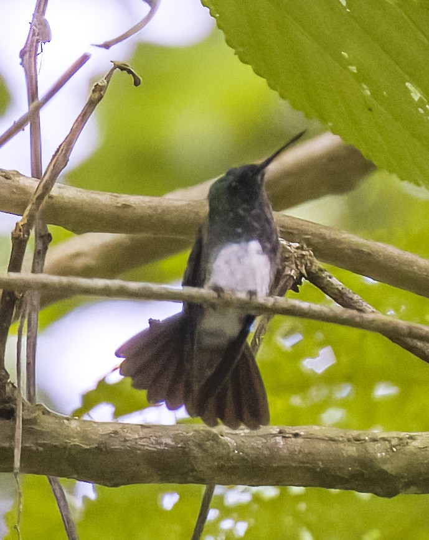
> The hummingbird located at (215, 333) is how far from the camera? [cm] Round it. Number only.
31
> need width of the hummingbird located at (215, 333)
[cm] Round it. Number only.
3
